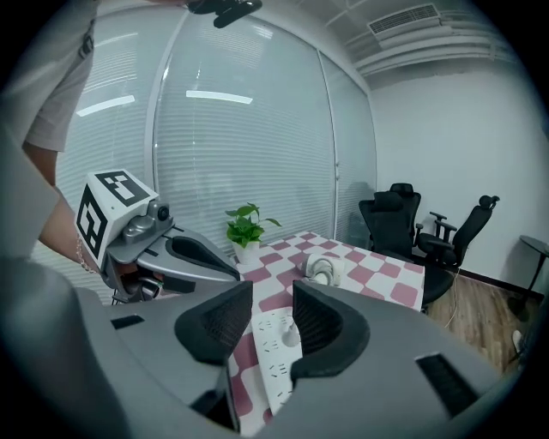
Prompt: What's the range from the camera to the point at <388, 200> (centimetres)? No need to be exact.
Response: 94

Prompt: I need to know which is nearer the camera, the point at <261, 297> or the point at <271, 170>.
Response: point at <261, 297>

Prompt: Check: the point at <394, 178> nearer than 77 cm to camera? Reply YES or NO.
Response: NO

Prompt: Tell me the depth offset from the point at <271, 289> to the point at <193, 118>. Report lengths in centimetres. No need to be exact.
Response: 7

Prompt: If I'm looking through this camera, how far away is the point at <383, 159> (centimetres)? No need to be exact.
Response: 143

